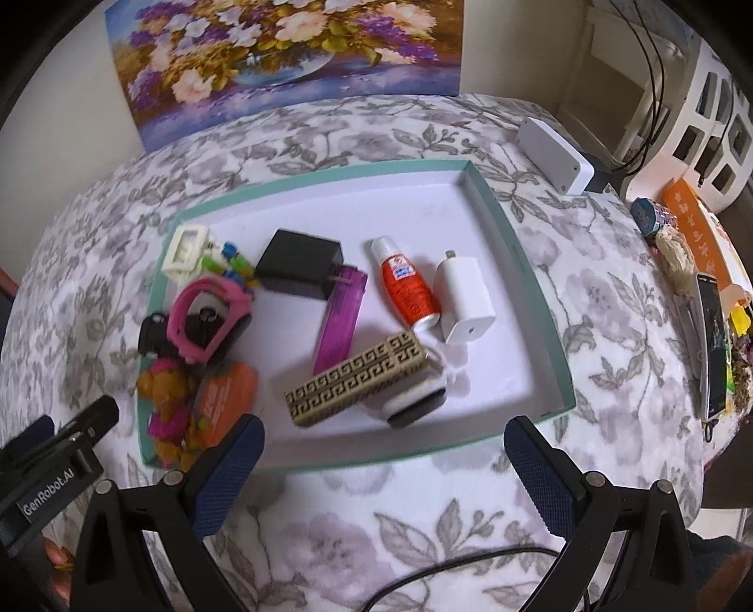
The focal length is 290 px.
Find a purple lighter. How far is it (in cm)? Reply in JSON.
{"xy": [339, 318], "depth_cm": 19.1}
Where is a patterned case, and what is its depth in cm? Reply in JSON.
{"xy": [358, 379], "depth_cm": 14.7}
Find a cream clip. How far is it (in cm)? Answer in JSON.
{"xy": [184, 252], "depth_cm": 20.1}
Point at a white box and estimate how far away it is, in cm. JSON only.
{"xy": [556, 156], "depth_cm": 24.2}
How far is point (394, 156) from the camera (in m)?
0.276
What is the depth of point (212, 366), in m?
0.168
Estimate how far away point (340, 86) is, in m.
0.332
